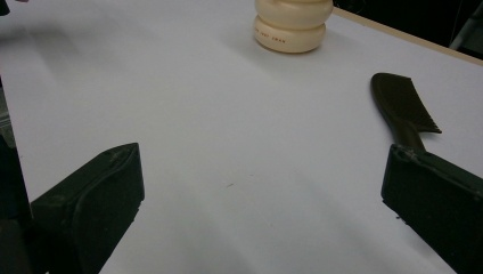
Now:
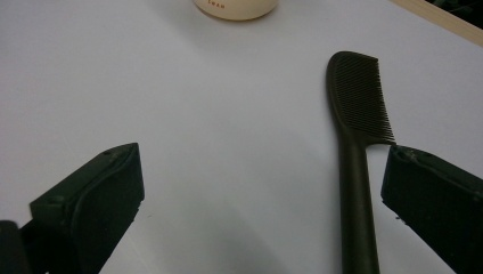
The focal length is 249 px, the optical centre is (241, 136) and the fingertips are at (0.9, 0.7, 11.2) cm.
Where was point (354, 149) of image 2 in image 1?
[409, 133]
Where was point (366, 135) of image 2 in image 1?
[415, 124]
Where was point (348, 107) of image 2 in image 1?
[395, 107]
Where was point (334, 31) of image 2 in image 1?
[370, 61]
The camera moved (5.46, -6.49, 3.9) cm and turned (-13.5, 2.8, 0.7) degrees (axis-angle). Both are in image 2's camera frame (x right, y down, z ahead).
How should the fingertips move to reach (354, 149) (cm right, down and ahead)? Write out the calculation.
In image 1: (409, 133)
Lens distortion: small
Without the rotation = (409, 133) rotated by (13.5, -2.8, -0.7) degrees = (396, 72)
Shift in y = 72 - 149 = -77 px
Pixels from centre = 72 - 136 = -64 px
Depth = (focal length × move down - pixels from centre × move ahead) / shift = (249 × (-6.49) - (-64) × 3.9) / (-77) = (-1616.01 - (-249.6)) / (-77) = -1366.41 / (-77) = 17.7 cm
Right of the camera = (x - centre x) × depth / focal length = (354 - 241) × 17.7 / 249 = 8.0 cm
Down from the camera = (y - centre y) × depth / focal length = (149 - 136) × 17.7 / 249 = 0.9 cm
Offset = (right, down, depth) - fingertips = (8.0, 0.9, 17.7) - (0.9, 0.7, 11.2) = (7.1, 0.2, 6.5) cm
Is that point where the fingertips would close? no
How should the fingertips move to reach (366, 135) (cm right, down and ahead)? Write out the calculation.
In image 1: (415, 124)
Lens distortion: small
Without the rotation = (415, 124) rotated by (13.5, -2.8, -0.7) degrees = (403, 63)
Shift in y = 63 - 135 = -72 px
Pixels from centre = 63 - 136 = -73 px
Depth = (focal length × move down - pixels from centre × move ahead) / shift = (249 × (-6.49) - (-73) × 3.9) / (-72) = (-1616.01 - (-284.7)) / (-72) = -1331.31 / (-72) = 18.5 cm
Right of the camera = (x - centre x) × depth / focal length = (366 - 241) × 18.5 / 249 = 9.3 cm
Down from the camera = (y - centre y) × depth / focal length = (135 - 136) × 18.5 / 249 = -0.1 cm
Offset = (right, down, depth) - fingertips = (9.3, -0.1, 18.5) - (0.9, 0.7, 11.2) = (8.4, -0.8, 7.3) cm
Is that point where the fingertips would close? no
